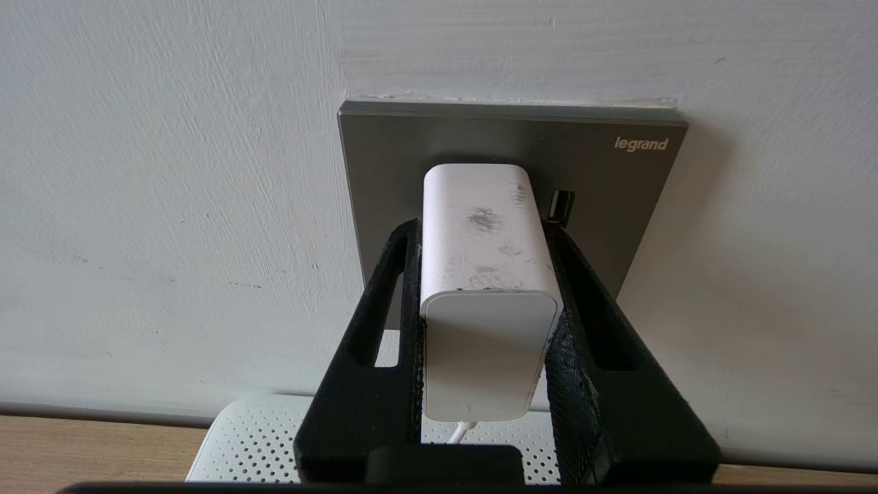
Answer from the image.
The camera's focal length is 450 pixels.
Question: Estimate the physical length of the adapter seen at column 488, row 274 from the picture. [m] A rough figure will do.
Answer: Roughly 0.07 m at its longest.

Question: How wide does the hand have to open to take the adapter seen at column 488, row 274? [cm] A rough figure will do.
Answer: It's about 3 cm across.

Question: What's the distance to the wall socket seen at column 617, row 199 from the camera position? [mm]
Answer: 118 mm.

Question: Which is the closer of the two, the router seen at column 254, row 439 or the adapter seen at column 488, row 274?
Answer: That would be the adapter.

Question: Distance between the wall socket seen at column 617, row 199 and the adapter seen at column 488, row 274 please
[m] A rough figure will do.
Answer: Best guess: 0.05 m.

